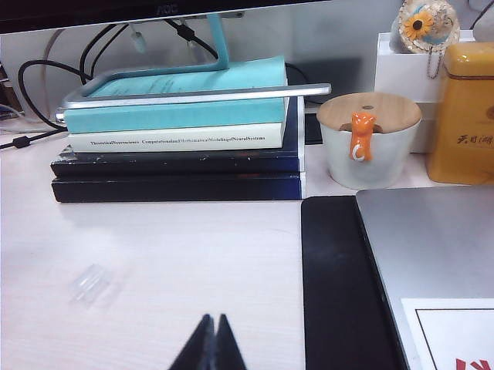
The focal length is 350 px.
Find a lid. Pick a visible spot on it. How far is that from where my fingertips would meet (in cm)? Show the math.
Where the fingertips would meet: at (218, 320), depth: about 9.6 cm
Lid: at (397, 113), depth: about 35.7 cm
Forward = object depth - fingertip depth = 35.7 - 9.6 = 26.1 cm
Right of the fingertips: about 15.6 cm
Down from the fingertips: about -10.8 cm
Straight-line distance = sqrt(forward^2 + right^2 + down^2) = sqrt(26.1^2 + 15.6^2 + (-10.8)^2) = 32.3 cm
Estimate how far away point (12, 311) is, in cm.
28.8
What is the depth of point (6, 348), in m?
0.258
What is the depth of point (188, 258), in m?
0.323
